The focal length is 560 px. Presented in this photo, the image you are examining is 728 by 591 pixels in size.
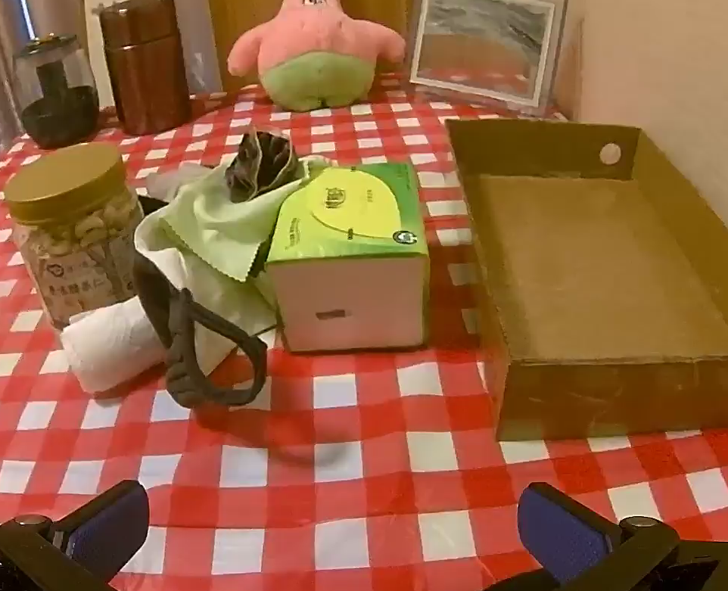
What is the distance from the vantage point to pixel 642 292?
0.41m

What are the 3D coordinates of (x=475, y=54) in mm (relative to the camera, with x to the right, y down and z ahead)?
(151, -324, 702)

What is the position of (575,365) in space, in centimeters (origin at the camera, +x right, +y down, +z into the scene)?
(10.9, 3.4, 27.7)

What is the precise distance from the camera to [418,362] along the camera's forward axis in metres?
0.37

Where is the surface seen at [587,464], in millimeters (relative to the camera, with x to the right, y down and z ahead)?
(130, 94, 298)

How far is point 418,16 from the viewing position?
723mm

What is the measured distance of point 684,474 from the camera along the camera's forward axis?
0.937ft

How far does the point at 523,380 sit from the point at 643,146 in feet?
1.22

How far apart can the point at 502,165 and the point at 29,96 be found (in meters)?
0.68

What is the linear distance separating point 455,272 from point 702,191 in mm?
237

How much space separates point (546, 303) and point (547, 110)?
0.38 metres

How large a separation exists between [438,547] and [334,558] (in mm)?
53

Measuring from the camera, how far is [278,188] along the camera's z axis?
401 mm

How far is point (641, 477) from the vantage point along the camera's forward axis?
288mm

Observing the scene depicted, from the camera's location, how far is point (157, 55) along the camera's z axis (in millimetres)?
692

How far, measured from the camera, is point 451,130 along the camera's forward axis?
1.756 ft

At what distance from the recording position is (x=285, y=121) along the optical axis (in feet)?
2.37

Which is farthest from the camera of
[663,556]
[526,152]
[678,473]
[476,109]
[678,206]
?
[476,109]

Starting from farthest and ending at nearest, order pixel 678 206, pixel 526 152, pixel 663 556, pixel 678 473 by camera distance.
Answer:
pixel 526 152
pixel 678 206
pixel 678 473
pixel 663 556

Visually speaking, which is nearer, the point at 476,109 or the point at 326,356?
the point at 326,356

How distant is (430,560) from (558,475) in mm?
89

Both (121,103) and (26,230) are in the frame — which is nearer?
(26,230)

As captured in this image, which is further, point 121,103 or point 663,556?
point 121,103
